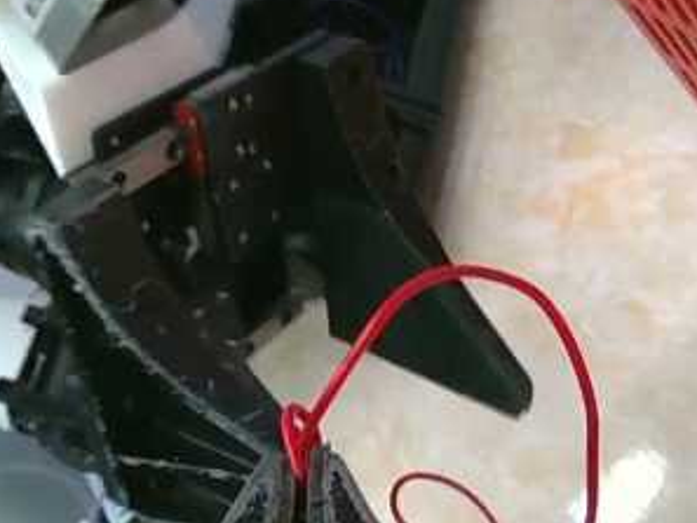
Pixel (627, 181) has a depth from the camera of 52.0 cm.
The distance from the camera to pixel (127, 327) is 21.1 cm.
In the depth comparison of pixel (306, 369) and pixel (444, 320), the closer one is pixel (444, 320).
